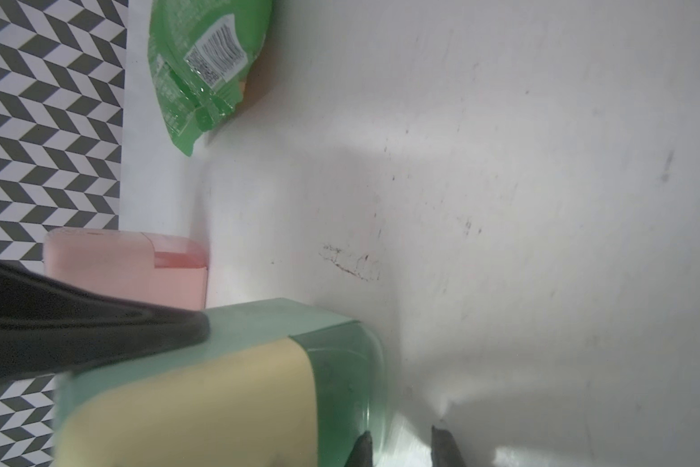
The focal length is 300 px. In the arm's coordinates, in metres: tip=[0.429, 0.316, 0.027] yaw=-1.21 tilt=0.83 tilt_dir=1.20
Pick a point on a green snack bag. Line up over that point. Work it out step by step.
Green snack bag: at (207, 28)
Where the gripper would land: (420, 427)
Error right in the image ≈ -0.092 m
Error up in the image ≈ 0.161 m
Image right, in the arm's axes = (cos(yaw), sin(yaw)) = (cos(-1.21), sin(-1.21)) = (0.353, -0.936)
Image up, in the arm's axes = (-sin(yaw), cos(yaw)) = (0.936, 0.353)
Move = error right × image right + error up × image up = -0.092 × (0.353, -0.936) + 0.161 × (0.936, 0.353) = (0.118, 0.143) m
Goal = tip + move = (0.429, 0.316) + (0.118, 0.143) = (0.547, 0.459) m
Length of the move = √(0.118² + 0.143²) = 0.185 m
Lined up already (within 0.02 m)? 0.185 ≥ 0.02, so no
